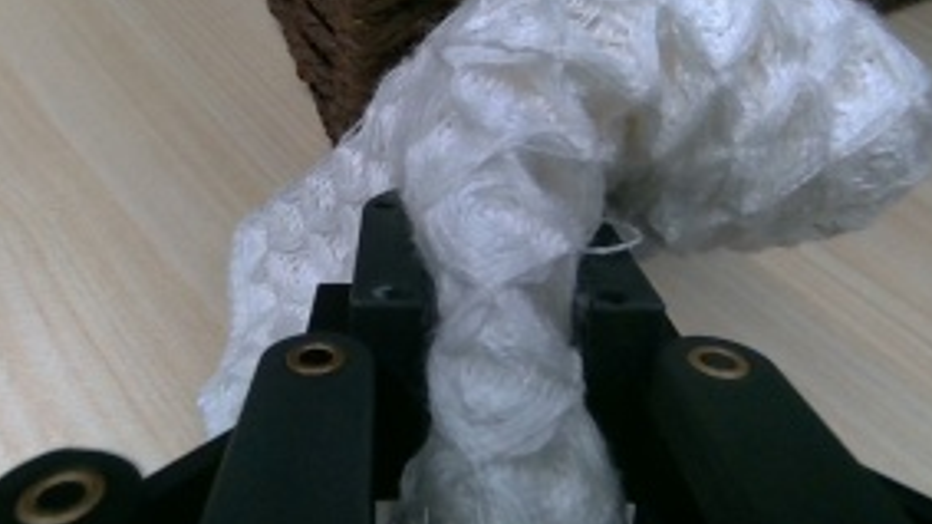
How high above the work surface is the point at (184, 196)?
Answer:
0 millimeters
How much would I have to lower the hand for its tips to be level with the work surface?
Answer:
49 millimeters
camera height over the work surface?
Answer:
148 millimeters
